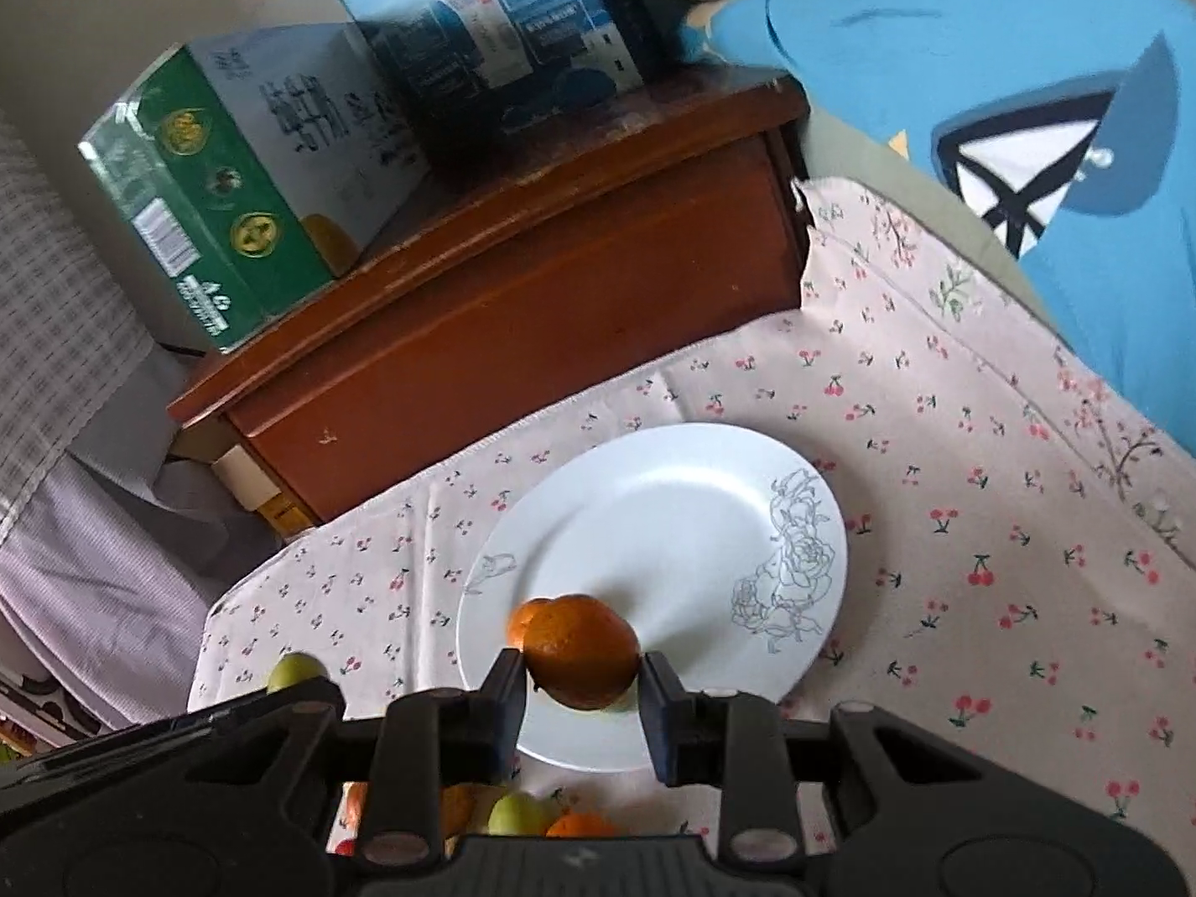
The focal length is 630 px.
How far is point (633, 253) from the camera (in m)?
0.377
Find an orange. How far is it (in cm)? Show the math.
Position in the image: (579, 649)
Opposite edges: (532, 616), (628, 688)
Size in the image = √((628 - 532)² + (688 - 616)²) = 120 px
Actual size ≈ 2.7 cm
Distance = focal length · actual size / size in the image = 630 · 2.7 / 120 = 14.2 cm
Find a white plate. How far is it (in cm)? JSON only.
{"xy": [705, 531], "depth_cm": 31.6}
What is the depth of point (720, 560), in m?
0.300
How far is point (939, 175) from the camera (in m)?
0.205
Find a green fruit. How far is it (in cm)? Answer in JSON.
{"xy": [519, 815], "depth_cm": 23.4}
